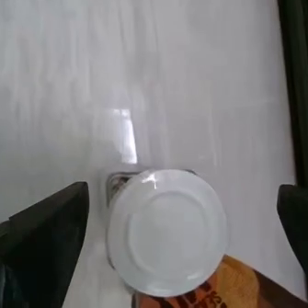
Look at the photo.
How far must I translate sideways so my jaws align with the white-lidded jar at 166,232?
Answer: left: 0.007 metres
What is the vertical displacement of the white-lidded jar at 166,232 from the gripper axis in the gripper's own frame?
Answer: down: 0.011 metres
